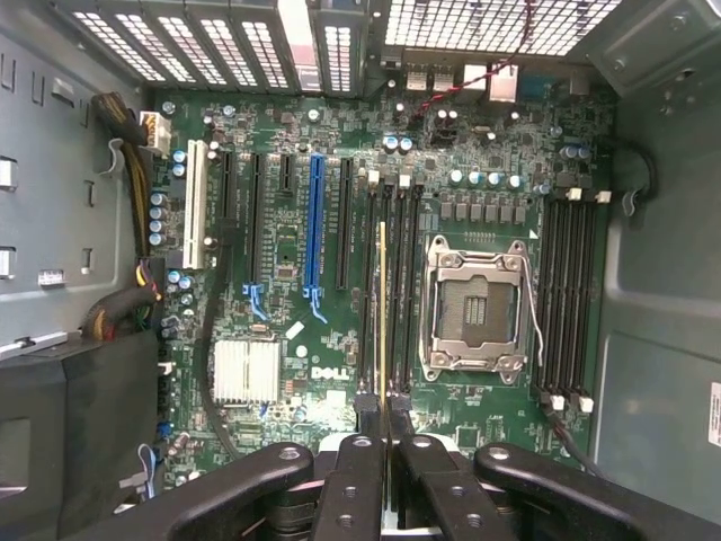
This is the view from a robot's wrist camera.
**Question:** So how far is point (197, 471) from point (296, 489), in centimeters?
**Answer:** Roughly 26.1cm.

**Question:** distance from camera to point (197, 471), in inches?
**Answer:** Estimated at 12.5in.

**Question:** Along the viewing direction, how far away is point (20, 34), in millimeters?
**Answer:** Roughly 193mm from the viewpoint.

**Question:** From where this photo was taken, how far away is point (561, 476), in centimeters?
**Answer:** Around 9.3cm.

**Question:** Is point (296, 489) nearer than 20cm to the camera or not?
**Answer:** Yes

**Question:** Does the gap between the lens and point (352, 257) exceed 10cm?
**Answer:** Yes

